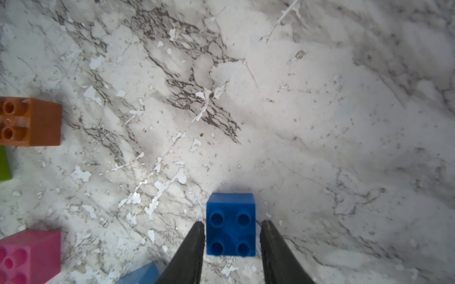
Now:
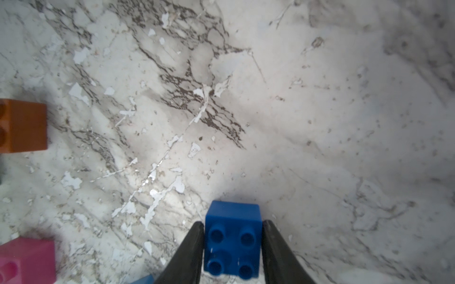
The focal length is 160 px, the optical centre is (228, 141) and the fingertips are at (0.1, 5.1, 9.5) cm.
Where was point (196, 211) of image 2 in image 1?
[197, 201]
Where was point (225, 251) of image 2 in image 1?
[225, 233]
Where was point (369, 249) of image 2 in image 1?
[349, 231]
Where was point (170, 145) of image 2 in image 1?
[174, 140]
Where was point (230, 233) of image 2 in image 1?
[228, 217]
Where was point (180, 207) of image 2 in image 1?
[182, 197]
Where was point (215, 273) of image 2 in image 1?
[217, 253]
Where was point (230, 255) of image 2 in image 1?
[229, 236]
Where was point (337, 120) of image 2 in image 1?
[318, 119]
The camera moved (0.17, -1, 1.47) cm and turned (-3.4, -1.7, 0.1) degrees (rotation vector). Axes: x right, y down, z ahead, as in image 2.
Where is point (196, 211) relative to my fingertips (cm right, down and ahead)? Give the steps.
Same point in image 1: (197, 201)
Lens distortion: small
Corrected for the turn = (197, 201) rotated by (3.4, 1.7, -0.1) degrees = (203, 190)
Disparity in y = 190 - 211 = -21 px
Pixels from centre = 190 - 141 = 49 px
Depth = (focal length * move down - pixels from centre * move ahead) / disparity = (160 * (-1) - 49 * 1.47) / (-21) = (-160 - 72.03) / (-21) = -232.03 / (-21) = 11.0 cm
Right of the camera ~ -2.2 cm
Down from the camera ~ 4.5 cm
Offset = (right, down, depth) - fingertips = (-2.2, 4.5, 11.0) - (0.1, 5.1, 9.5) = (-2.3, -0.6, 1.5) cm
Between the fingers? no
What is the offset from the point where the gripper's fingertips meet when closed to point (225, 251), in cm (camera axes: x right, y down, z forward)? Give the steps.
Same point in image 1: (225, 233)
Lens distortion: small
Corrected for the turn = (225, 233) rotated by (3.4, 1.7, -0.1) degrees = (230, 221)
Disparity in y = 221 - 251 = -30 px
Pixels from centre = 221 - 141 = 80 px
Depth = (focal length * move down - pixels from centre * move ahead) / disparity = (160 * (-1) - 80 * 1.47) / (-30) = (-160 - 117.6) / (-30) = -277.6 / (-30) = 9.3 cm
Right of the camera ~ -0.2 cm
Down from the camera ~ 6.0 cm
Offset = (right, down, depth) - fingertips = (-0.2, 6.0, 9.3) - (0.1, 5.1, 9.5) = (-0.3, 0.9, -0.2) cm
Between the fingers? yes
